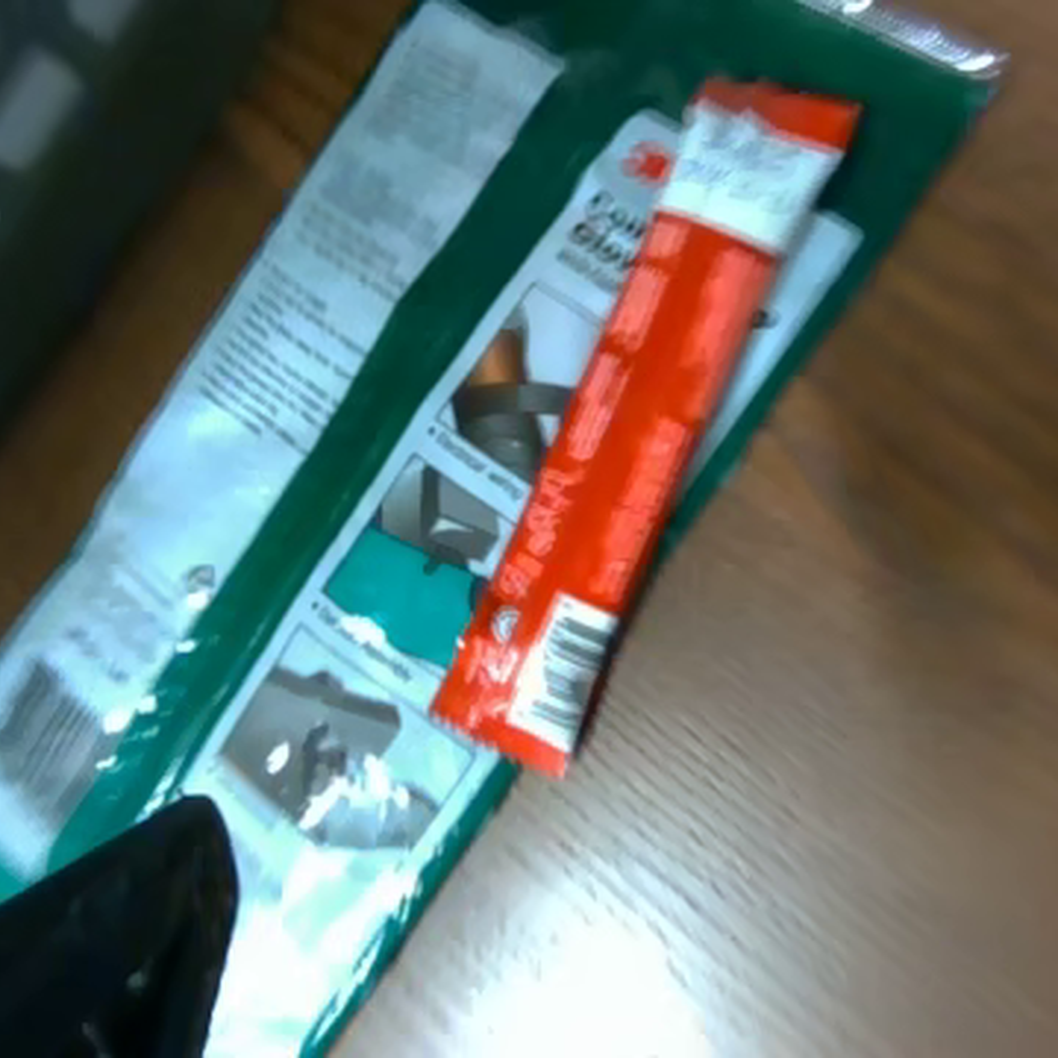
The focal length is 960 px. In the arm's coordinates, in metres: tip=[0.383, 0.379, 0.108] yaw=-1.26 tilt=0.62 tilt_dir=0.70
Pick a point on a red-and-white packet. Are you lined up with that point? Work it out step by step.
Red-and-white packet: pixel (765, 133)
Spot straight below the gripper: (789, 763)
Offset right in the image ≈ -0.001 m
Offset up in the image ≈ 0.132 m
Image right, in the arm's axes = (cos(yaw), sin(yaw)) = (cos(-1.26), sin(-1.26)) = (0.306, -0.952)
Image up, in the arm's axes = (-sin(yaw), cos(yaw)) = (0.952, 0.306)
Move = offset right × image right + offset up × image up = -0.001 × (0.306, -0.952) + 0.132 × (0.952, 0.306) = (0.125, 0.041) m
Goal = tip + move = (0.383, 0.379) + (0.125, 0.041) = (0.508, 0.420) m
Length of the move = √(0.125² + 0.041²) = 0.132 m
Lined up (within 0.02 m)? 0.132 ≥ 0.02, so no
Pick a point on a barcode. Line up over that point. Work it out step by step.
Barcode: pixel (583, 627)
Spot straight below the gripper: (789, 763)
Offset right in the image ≈ -0.041 m
Offset up in the image ≈ 0.028 m
Image right, in the arm's axes = (cos(yaw), sin(yaw)) = (cos(-1.26), sin(-1.26)) = (0.306, -0.952)
Image up, in the arm's axes = (-sin(yaw), cos(yaw)) = (0.952, 0.306)
Move = offset right × image right + offset up × image up = -0.041 × (0.306, -0.952) + 0.028 × (0.952, 0.306) = (0.014, 0.048) m
Goal = tip + move = (0.383, 0.379) + (0.014, 0.048) = (0.397, 0.427) m
Length of the move = √(0.014² + 0.048²) = 0.050 m
Lined up to begin with (within 0.02 m)? 0.050 ≥ 0.02, so no
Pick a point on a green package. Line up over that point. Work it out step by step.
Green package: pixel (218, 665)
Spot straight below the gripper: (789, 763)
Offset right in the image ≈ -0.131 m
Offset up in the image ≈ 0.019 m
Image right, in the arm's axes = (cos(yaw), sin(yaw)) = (cos(-1.26), sin(-1.26)) = (0.306, -0.952)
Image up, in the arm's axes = (-sin(yaw), cos(yaw)) = (0.952, 0.306)
Move = offset right × image right + offset up × image up = -0.131 × (0.306, -0.952) + 0.019 × (0.952, 0.306) = (-0.022, 0.131) m
Goal = tip + move = (0.383, 0.379) + (-0.022, 0.131) = (0.361, 0.510) m
Length of the move = √((-0.022)² + 0.131²) = 0.133 m
Lined up to begin with (within 0.02 m)? 0.133 ≥ 0.02, so no
